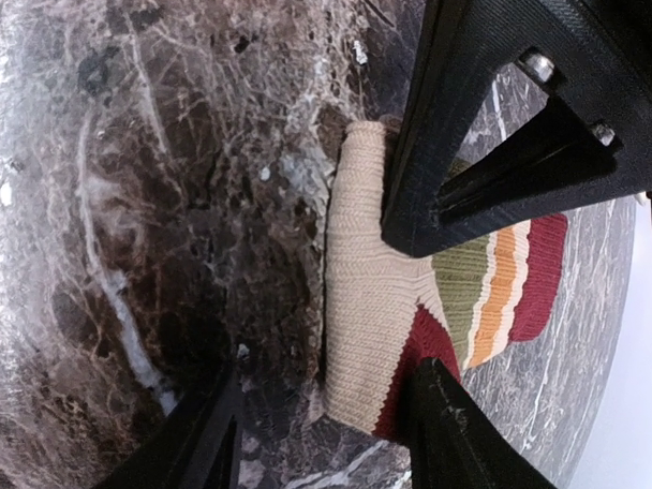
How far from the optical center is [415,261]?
10.5 cm

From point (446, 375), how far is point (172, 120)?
0.082 metres

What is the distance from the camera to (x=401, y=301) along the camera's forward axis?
9.9 cm

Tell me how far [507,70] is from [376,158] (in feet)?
0.385

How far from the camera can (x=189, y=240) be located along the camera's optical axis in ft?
0.275

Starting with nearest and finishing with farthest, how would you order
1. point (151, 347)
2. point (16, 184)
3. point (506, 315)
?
point (16, 184) → point (151, 347) → point (506, 315)

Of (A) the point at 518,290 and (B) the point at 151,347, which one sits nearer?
(B) the point at 151,347

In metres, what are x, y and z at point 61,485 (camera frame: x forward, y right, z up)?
(0.066, -0.071, -0.065)

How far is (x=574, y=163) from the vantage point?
0.075 metres

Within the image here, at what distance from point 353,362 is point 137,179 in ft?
0.238

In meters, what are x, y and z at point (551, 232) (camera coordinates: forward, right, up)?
(0.160, 0.113, 0.006)

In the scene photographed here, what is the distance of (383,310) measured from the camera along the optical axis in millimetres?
98

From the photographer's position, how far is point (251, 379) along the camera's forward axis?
0.319 feet

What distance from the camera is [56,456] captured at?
0.066m

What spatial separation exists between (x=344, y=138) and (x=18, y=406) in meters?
0.115

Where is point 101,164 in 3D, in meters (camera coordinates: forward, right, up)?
(0.070, -0.050, 0.018)

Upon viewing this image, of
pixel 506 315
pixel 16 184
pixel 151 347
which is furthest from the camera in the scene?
pixel 506 315

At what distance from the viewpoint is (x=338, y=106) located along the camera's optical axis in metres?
0.103

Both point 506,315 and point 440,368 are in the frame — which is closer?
point 440,368

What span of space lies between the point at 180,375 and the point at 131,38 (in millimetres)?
84

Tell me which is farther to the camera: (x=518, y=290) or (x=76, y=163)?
(x=518, y=290)

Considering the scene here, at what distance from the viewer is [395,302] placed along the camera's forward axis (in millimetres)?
99
